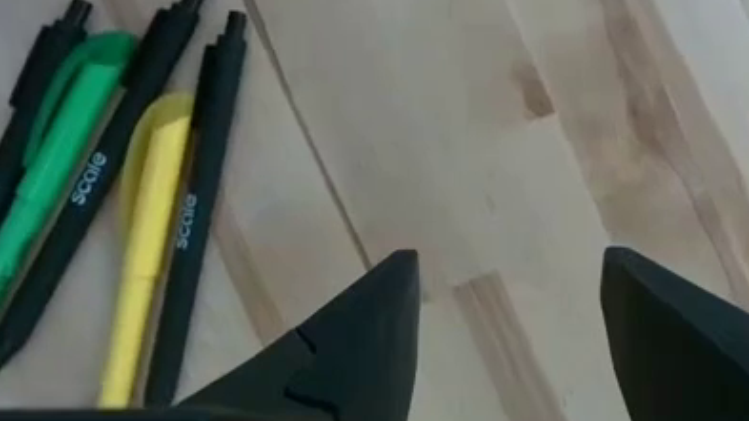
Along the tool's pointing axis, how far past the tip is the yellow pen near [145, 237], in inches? The axial distance from the jaws to the yellow pen near [145, 237] is 3.5 in.
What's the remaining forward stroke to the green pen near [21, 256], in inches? Depth-wise, along the approach, the green pen near [21, 256] lies in front of the fingers by 3.3 in.
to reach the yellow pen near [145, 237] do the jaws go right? No
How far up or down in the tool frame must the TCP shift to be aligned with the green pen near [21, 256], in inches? The up/down move of the end effector in its own frame that lines it up with the green pen near [21, 256] is 1.5 in down.
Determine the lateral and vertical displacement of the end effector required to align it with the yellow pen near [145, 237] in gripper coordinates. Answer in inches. The sideways and vertical offset from the gripper's axis to the yellow pen near [145, 237] is 4.6 in to the left and 1.4 in down.
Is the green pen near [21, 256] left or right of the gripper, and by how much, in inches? For the fingers to line up with the green pen near [21, 256], the hand should shift 6.1 in to the left.
